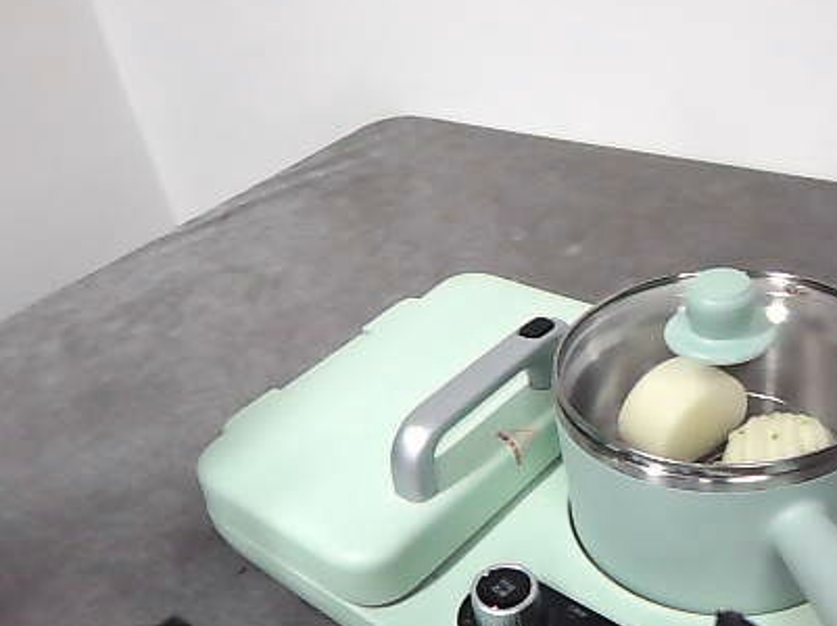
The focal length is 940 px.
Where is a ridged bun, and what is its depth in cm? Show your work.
Location: (775, 437)
Edges: (726, 447), (823, 426)
Size in the image = sqrt((823 - 726)**2 + (447 - 426)**2) = 99 px
Physical size ~ 4.4 cm
Depth = focal length * physical size / size in the image = 940 * 4.4 / 99 = 41.8 cm
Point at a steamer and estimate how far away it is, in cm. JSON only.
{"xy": [714, 476], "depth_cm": 38.6}
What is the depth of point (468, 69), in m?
1.075
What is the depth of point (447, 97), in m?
1.122
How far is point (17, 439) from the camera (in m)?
0.755
